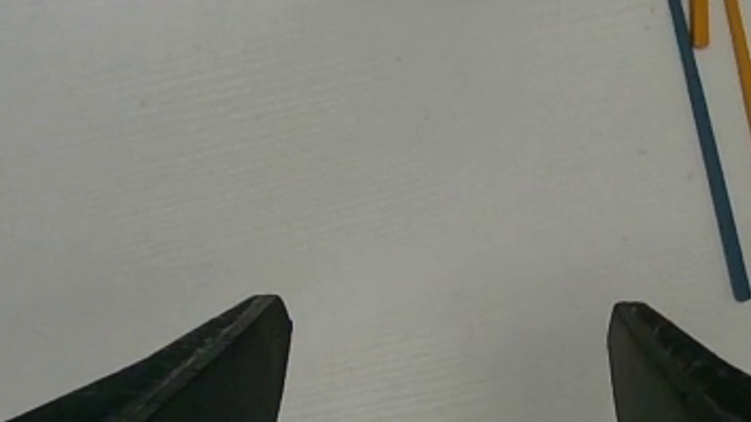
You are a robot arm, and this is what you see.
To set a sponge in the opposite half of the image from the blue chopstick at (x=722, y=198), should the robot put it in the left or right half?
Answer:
left
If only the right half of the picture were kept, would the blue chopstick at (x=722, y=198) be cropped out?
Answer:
no
